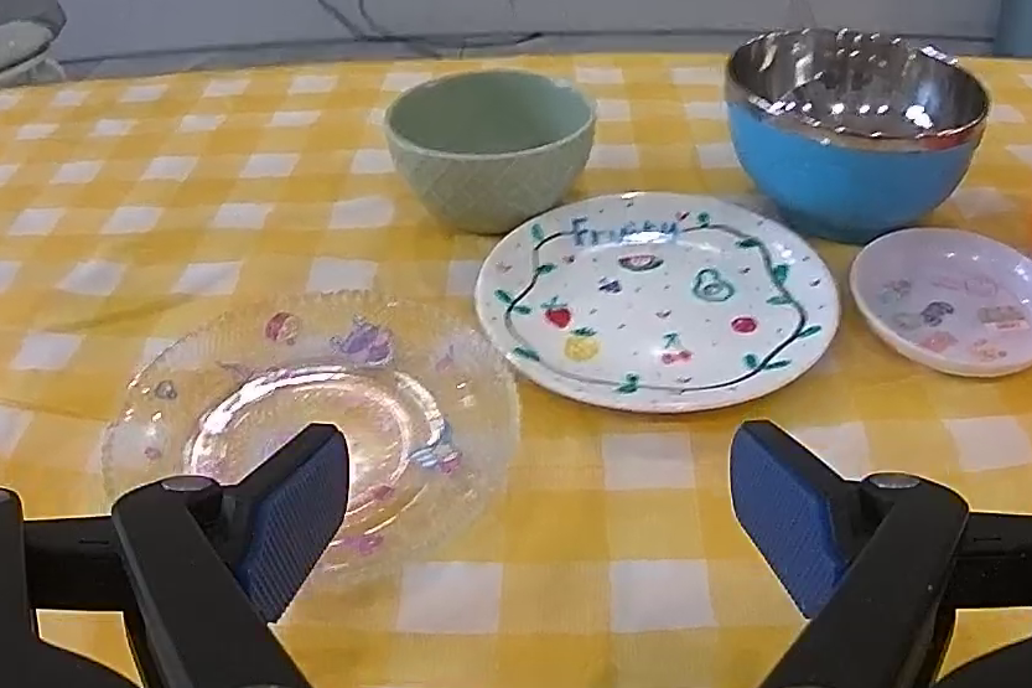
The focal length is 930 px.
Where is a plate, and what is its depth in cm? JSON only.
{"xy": [632, 301], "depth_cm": 37.3}
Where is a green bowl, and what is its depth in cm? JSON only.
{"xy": [467, 128], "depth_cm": 45.7}
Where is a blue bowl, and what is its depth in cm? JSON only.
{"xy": [845, 161], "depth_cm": 36.6}
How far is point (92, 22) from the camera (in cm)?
173.0
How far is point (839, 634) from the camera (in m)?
0.07
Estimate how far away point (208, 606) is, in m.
0.07
